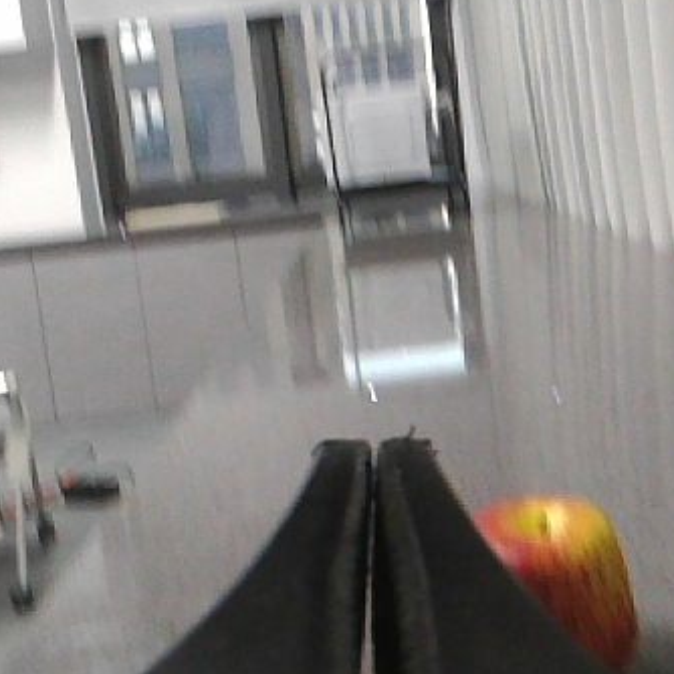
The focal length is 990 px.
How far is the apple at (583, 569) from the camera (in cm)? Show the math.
Real span ≈ 6.9 cm
Opposite edges: (515, 498), (637, 625)
Apparent span = √((637 - 515)² + (625 - 498)²) = 176 px
Distance = focal length · real span / apparent span = 990 · 6.9 / 176 = 38.8 cm
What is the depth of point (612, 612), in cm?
38.5
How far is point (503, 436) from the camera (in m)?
0.74
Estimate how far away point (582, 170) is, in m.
2.14
